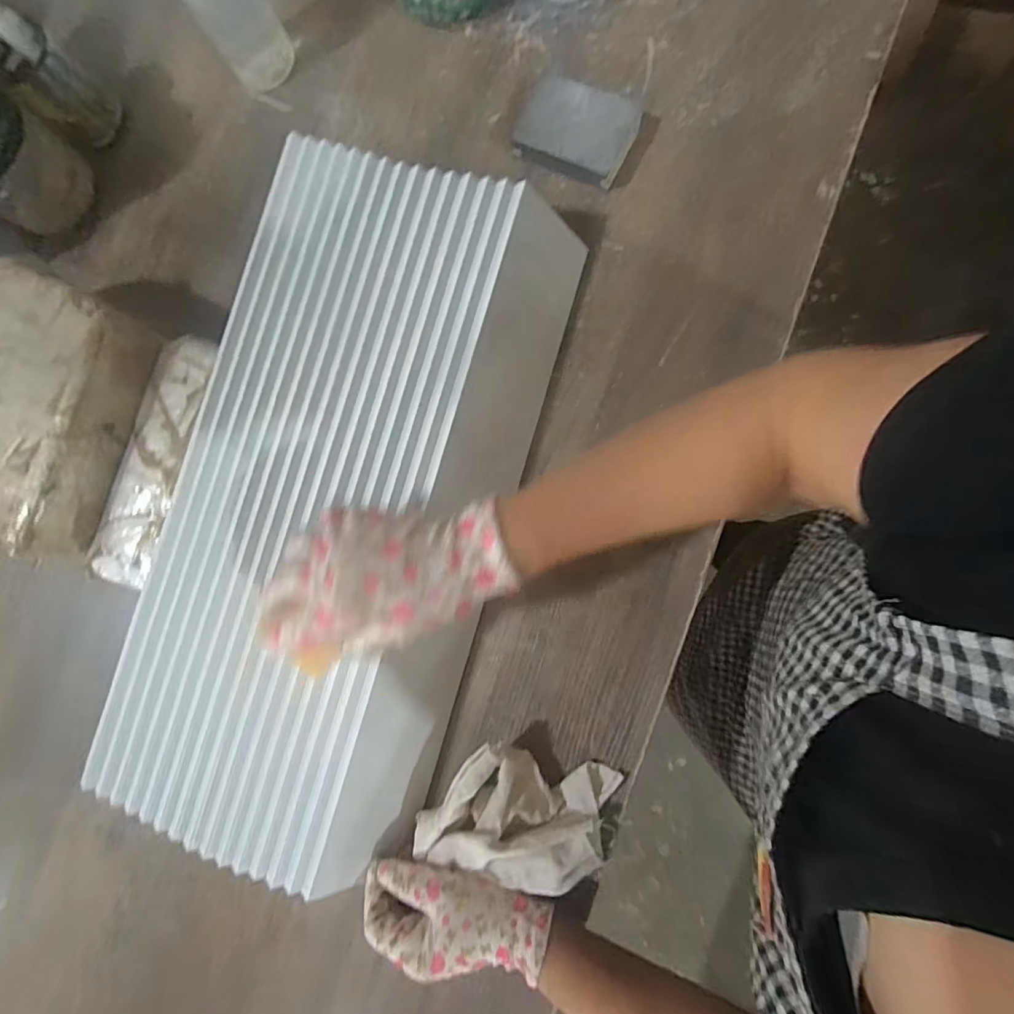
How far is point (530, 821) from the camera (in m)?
0.365
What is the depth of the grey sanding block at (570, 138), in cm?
44.8
